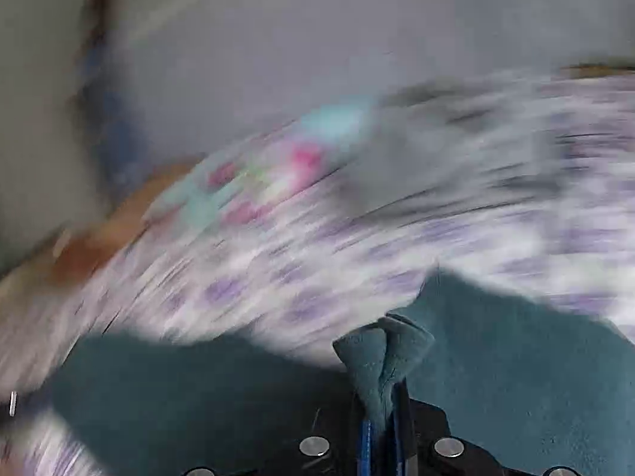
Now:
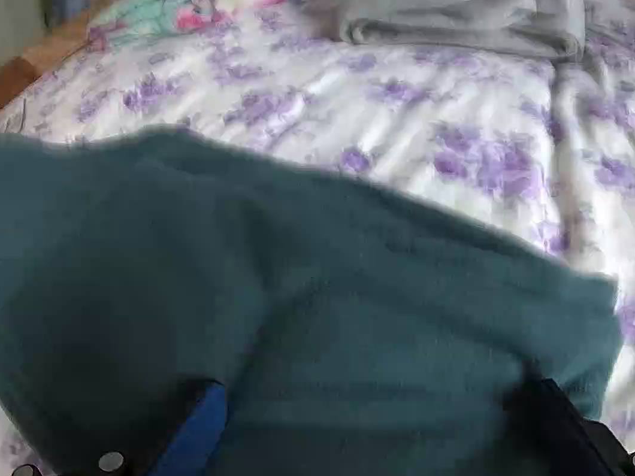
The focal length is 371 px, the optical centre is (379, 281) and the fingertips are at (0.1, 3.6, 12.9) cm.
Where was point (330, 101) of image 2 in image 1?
[363, 296]
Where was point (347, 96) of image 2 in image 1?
[375, 289]
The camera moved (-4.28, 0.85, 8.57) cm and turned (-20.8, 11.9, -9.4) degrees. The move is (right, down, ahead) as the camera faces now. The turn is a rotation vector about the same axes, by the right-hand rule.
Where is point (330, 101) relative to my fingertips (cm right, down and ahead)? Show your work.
Same point in image 1: (363, 296)
Lens distortion: too large to triangulate
Depth by eye ≈ 23.8 cm
Right of the camera ≈ -3.4 cm
Down from the camera ≈ -12.7 cm
From the fingertips = (right, down, depth) - fingertips = (-3.4, -12.7, 23.8) - (0.1, 3.6, 12.9) = (-3.5, -16.3, 10.9) cm
If I closed now, would that point be between the fingertips? no
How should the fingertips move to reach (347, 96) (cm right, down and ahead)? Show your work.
Same point in image 1: (375, 289)
Lens distortion: too large to triangulate
Depth by eye ≈ 24.3 cm
Right of the camera ≈ -2.3 cm
Down from the camera ≈ -13.4 cm
From the fingertips = (right, down, depth) - fingertips = (-2.3, -13.4, 24.3) - (0.1, 3.6, 12.9) = (-2.4, -17.0, 11.4) cm
If I closed now, would that point be between the fingertips? no
